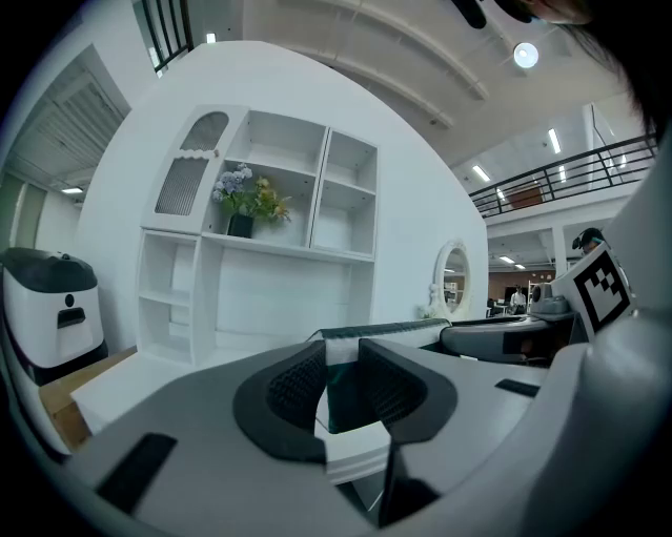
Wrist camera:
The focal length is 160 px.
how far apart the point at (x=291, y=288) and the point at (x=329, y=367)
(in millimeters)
Roughly 718 mm.
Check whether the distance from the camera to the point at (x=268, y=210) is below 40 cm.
Nope
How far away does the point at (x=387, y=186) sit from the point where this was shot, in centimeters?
About 100.3 cm.
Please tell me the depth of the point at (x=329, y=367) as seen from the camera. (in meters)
About 0.101 m.
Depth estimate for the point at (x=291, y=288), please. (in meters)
Around 0.783 m.
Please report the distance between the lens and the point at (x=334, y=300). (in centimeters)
That's 85.7 cm.
